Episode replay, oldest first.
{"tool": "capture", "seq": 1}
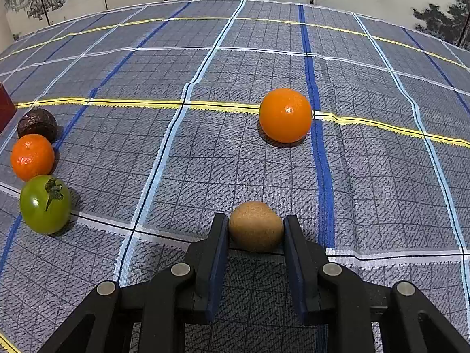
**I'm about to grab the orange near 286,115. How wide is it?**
1.4 inches.

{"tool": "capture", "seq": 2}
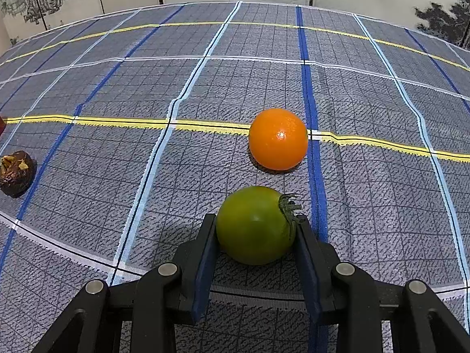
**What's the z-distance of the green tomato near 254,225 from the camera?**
3.8 inches.

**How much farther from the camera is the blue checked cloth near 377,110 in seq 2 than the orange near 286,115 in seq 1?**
1.7 inches.

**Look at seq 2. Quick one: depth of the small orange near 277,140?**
5.2 inches.

